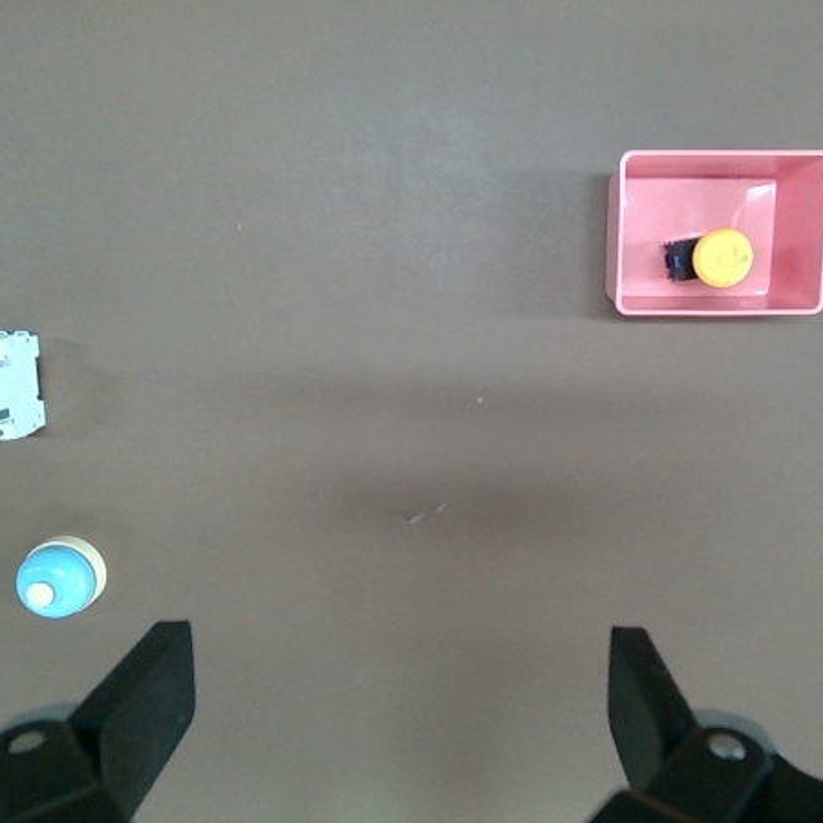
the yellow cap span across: 3.9 cm.
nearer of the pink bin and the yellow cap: The yellow cap.
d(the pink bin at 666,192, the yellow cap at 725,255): 9.5 cm.
